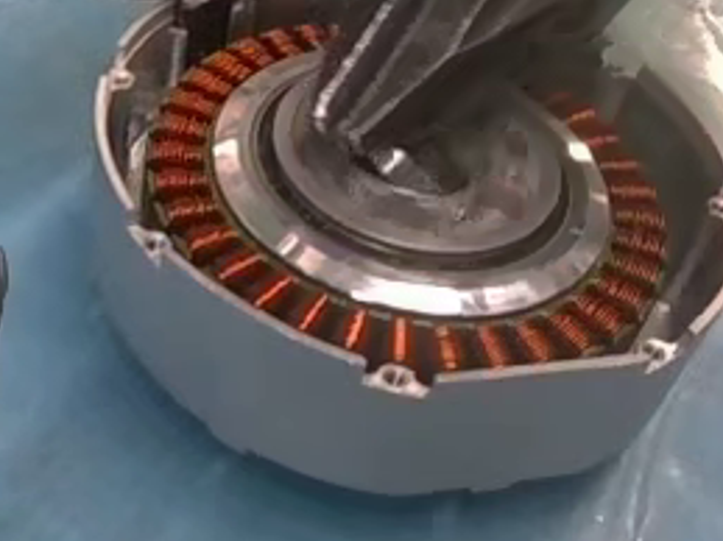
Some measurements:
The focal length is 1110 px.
nearest to cam (the motor housing near 425,244|the surface at 46,107): the motor housing near 425,244
camera depth of the surface at 573,338: 14.0 centimetres
farther target (the surface at 93,316, the surface at 12,525): the surface at 93,316
measured distance the motor housing near 425,244 to the surface at 481,489: 3.7 centimetres
the surface at 593,483 distance to camera: 16.3 centimetres
